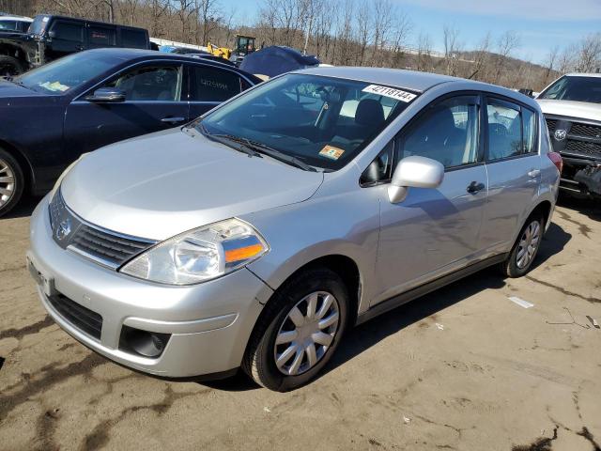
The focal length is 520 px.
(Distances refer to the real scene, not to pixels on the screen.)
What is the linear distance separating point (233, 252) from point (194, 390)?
91cm

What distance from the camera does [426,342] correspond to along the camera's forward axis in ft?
11.9

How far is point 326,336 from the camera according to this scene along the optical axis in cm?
292

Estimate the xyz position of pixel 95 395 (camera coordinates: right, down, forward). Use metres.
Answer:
(-1.05, 0.87, 2.66)

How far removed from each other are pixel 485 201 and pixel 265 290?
6.92ft

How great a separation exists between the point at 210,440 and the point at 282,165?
148 cm

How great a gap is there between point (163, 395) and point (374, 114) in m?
2.06

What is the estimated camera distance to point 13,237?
4.45 meters

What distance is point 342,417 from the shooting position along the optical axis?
2.73 m

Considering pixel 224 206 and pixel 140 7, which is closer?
pixel 224 206

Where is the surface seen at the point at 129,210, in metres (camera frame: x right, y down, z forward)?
(-0.82, -0.07, 2.48)

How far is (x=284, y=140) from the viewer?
10.9 feet

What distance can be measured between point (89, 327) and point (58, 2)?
33.1m

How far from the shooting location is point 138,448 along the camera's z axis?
236cm

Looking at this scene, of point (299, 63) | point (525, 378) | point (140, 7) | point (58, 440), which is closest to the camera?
point (58, 440)

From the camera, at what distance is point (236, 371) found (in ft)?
8.45

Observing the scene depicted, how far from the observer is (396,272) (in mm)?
3229

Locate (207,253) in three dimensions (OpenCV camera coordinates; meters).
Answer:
(-0.42, 0.13, 2.36)

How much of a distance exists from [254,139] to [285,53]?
15219mm

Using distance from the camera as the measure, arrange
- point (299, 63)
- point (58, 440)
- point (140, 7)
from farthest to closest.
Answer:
1. point (140, 7)
2. point (299, 63)
3. point (58, 440)

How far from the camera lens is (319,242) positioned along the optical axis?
2607 millimetres

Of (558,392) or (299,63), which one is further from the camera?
(299,63)
